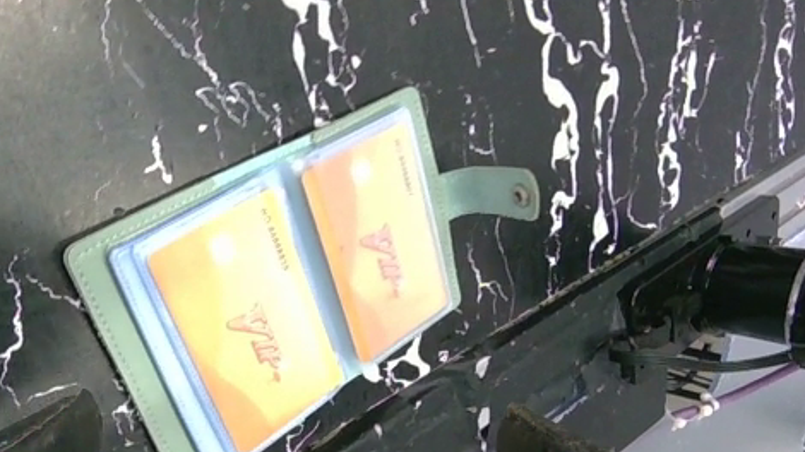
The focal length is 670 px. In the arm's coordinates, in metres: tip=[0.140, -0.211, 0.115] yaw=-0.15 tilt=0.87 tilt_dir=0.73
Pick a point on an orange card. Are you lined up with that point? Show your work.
Orange card: pixel (233, 285)
Going straight down, the gripper lands at: (127, 329)
Offset right in the picture ≈ 0.038 m
Offset up in the picture ≈ 0.012 m
Picture right, in the arm's axes = (cos(yaw), sin(yaw)) = (cos(-0.15), sin(-0.15)) = (0.989, -0.149)
Picture up, in the arm's axes = (-sin(yaw), cos(yaw)) = (0.149, 0.989)
Move = offset right · picture right + offset up · picture up = 0.038 · (0.989, -0.149) + 0.012 · (0.149, 0.989) = (0.039, 0.006) m
Goal = tip + move = (0.140, -0.211) + (0.039, 0.006) = (0.179, -0.205) m
Distance to move = √(0.039² + 0.006²) = 0.039 m
Lined up (within 0.02 m)? 0.039 ≥ 0.02, so no
